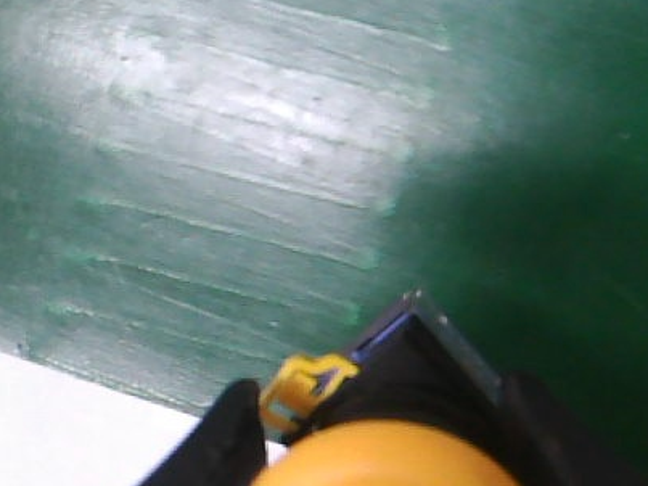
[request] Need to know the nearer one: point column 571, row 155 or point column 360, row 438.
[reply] Point column 360, row 438
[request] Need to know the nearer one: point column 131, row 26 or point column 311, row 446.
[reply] Point column 311, row 446
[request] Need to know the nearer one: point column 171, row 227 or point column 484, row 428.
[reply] Point column 484, row 428
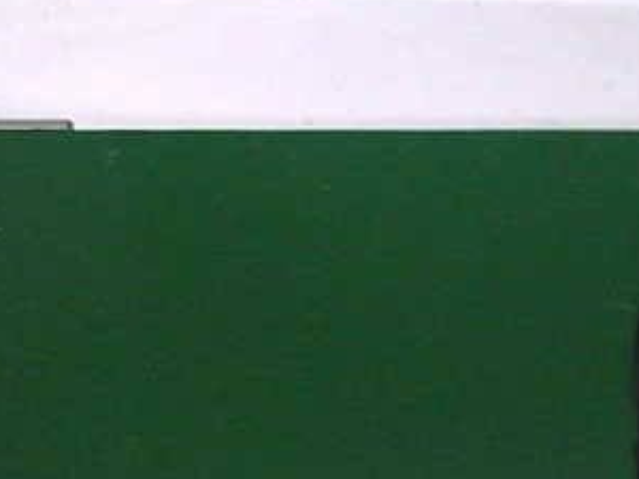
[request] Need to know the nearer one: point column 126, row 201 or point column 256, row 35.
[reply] Point column 126, row 201
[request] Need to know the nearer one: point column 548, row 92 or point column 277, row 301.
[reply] Point column 277, row 301
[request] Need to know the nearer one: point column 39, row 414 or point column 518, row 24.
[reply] Point column 39, row 414
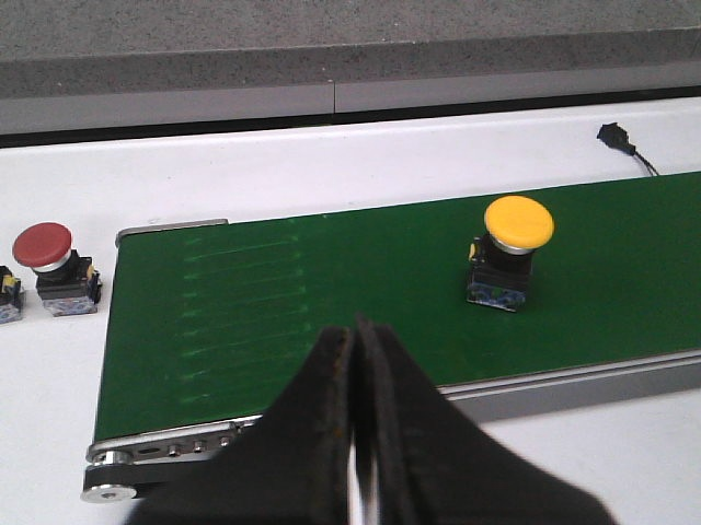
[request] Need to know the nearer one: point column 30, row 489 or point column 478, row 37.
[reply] Point column 30, row 489
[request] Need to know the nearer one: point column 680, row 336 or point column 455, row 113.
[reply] Point column 680, row 336
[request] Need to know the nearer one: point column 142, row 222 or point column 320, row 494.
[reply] Point column 320, row 494
